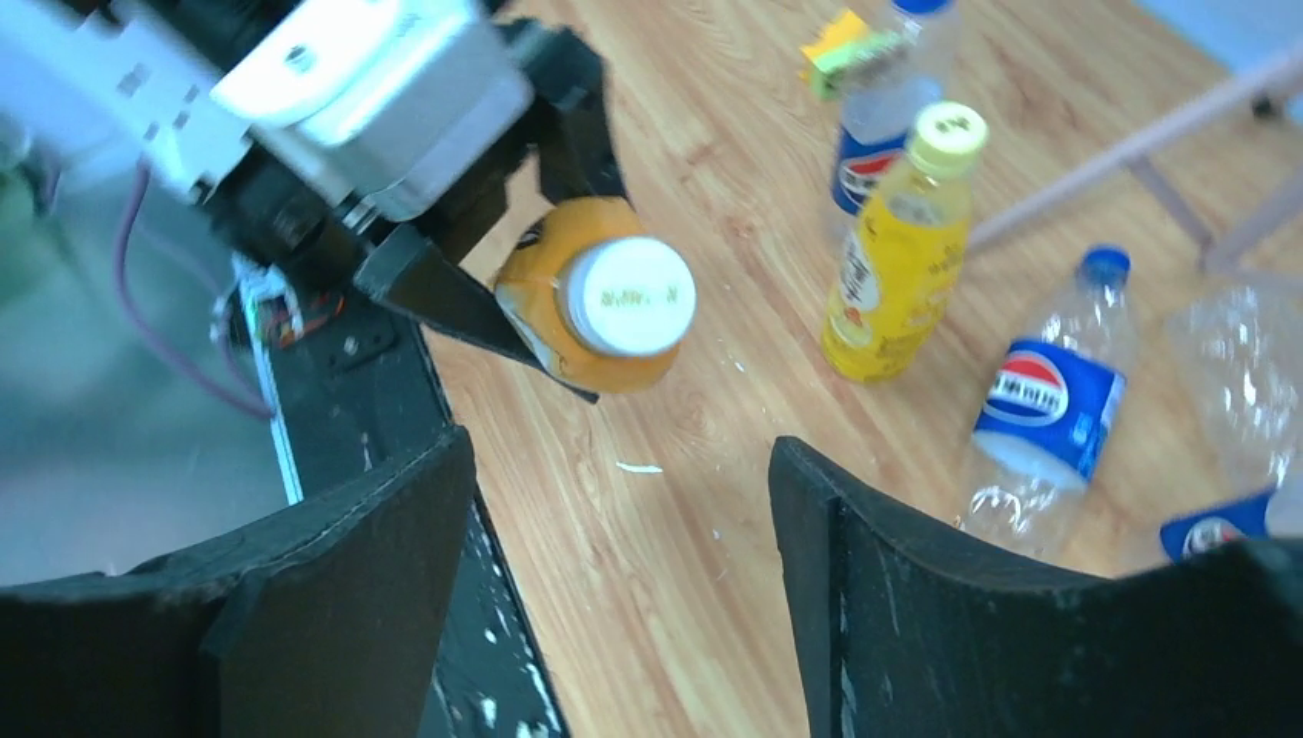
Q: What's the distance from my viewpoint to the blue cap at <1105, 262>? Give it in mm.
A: ~448mm
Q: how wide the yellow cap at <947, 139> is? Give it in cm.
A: ~3.0cm
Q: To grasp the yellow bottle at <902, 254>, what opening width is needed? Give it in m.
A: ~0.058m
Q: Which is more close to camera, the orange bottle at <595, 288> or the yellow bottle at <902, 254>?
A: The orange bottle
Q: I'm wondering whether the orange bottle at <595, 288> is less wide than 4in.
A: Yep
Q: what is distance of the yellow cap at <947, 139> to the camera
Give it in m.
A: ~0.291m
